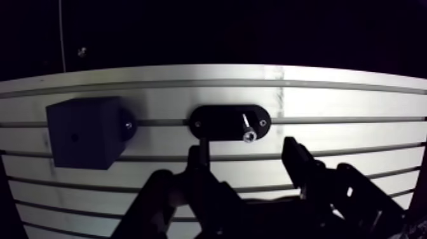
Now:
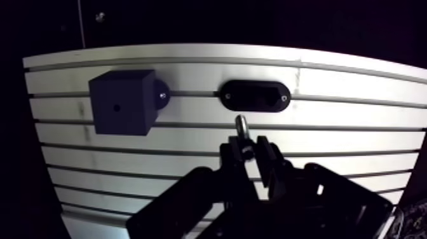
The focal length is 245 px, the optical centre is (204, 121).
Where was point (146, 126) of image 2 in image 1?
[107, 159]
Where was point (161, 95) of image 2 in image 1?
[126, 125]
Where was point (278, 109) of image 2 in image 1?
[257, 136]
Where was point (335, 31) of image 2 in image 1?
[318, 44]
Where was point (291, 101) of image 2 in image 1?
[273, 126]
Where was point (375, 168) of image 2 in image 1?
hidden
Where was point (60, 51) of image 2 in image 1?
[24, 77]
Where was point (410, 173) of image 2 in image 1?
[411, 193]
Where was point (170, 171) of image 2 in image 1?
hidden
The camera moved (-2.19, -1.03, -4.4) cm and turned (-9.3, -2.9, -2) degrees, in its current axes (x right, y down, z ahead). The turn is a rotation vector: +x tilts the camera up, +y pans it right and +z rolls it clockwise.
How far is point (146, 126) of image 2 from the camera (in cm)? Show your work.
Match in image 1: (107, 159)
Lens distortion: too large to triangulate
Depth by eye ≈ 30.6 cm
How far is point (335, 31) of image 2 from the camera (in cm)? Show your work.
Match in image 1: (318, 44)
Lens distortion: too large to triangulate
Depth by eye ≈ 31.0 cm
